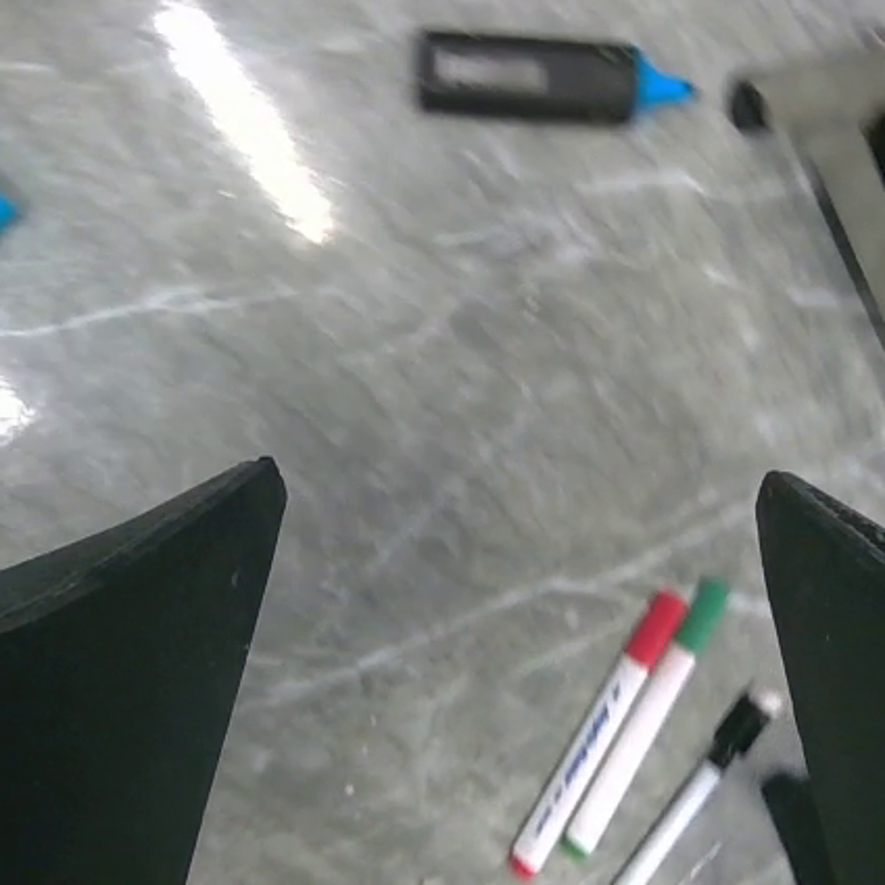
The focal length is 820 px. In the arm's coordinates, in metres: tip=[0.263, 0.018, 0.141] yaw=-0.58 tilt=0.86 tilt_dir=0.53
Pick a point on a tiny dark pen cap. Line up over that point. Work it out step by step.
Tiny dark pen cap: pixel (752, 712)
Where the gripper would land: (353, 393)
Gap right in the image ≈ 0.167 m
Gap up in the image ≈ -0.149 m
Image right, in the arm's axes = (cos(yaw), sin(yaw)) = (cos(-0.58), sin(-0.58)) = (0.836, -0.548)
Image up, in the arm's axes = (-sin(yaw), cos(yaw)) = (0.548, 0.836)
Move = gap right * image right + gap up * image up = 0.167 * (0.836, -0.548) + (-0.149) * (0.548, 0.836) = (0.058, -0.216) m
Target = tip + move = (0.263, 0.018) + (0.058, -0.216) = (0.321, -0.198) m
Distance to move = sqrt(0.058^2 + (-0.216)^2) = 0.224 m
Already lined up (within 0.02 m)? 0.224 >= 0.02, so no
